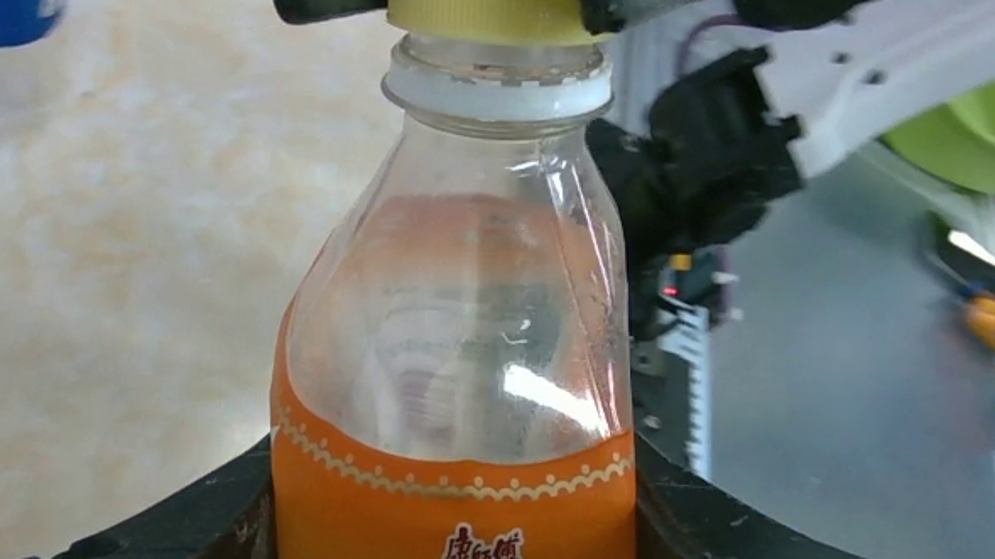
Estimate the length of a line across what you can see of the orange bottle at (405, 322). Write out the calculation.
Actual size ≈ 4.9 cm
Opposite edges: (283, 324), (626, 321)
Size in pixels = √((626 − 283)² + (324 − 321)²) = 343 px
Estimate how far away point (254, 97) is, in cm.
41.8
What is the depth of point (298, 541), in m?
0.093
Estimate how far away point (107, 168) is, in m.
0.360
